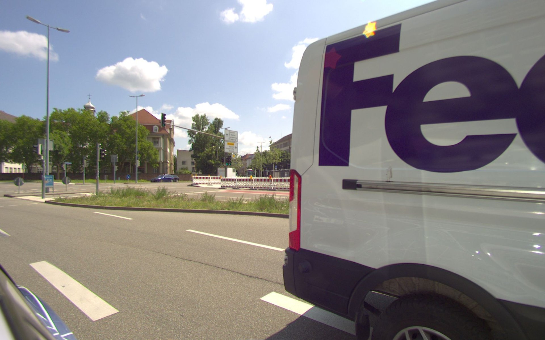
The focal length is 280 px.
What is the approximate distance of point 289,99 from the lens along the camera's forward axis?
222 cm

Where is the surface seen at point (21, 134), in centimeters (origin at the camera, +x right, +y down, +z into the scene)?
(-6309, -858, 7256)

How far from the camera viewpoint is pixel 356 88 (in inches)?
74.4

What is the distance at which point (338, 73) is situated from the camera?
2.03m

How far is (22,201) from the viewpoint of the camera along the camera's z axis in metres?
15.8

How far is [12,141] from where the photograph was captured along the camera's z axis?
2913 inches

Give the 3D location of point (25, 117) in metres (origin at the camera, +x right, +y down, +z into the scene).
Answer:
(-60.95, -12.54, 70.97)

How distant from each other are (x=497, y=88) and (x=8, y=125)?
95.5 metres

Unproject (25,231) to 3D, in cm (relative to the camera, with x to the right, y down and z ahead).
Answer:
(-639, 159, 745)

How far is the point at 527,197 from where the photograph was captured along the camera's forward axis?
133 centimetres

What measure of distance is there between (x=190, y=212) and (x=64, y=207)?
22.1ft

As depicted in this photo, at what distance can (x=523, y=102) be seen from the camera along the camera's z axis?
4.44 ft

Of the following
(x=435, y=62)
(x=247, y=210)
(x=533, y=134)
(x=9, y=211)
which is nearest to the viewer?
(x=533, y=134)

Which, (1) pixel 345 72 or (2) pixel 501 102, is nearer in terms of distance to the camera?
(2) pixel 501 102

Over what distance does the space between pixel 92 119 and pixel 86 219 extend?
253 feet

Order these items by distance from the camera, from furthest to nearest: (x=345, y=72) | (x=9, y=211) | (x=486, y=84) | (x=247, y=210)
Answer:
(x=9, y=211) > (x=247, y=210) > (x=345, y=72) > (x=486, y=84)

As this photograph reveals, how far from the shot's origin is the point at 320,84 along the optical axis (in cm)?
208

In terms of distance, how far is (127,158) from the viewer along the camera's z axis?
249 feet

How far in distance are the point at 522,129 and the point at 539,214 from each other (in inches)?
15.2

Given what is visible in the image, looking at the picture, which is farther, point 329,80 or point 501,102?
point 329,80

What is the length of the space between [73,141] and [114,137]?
1014 cm

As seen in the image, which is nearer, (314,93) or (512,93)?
(512,93)

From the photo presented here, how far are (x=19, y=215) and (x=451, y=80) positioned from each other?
533 inches
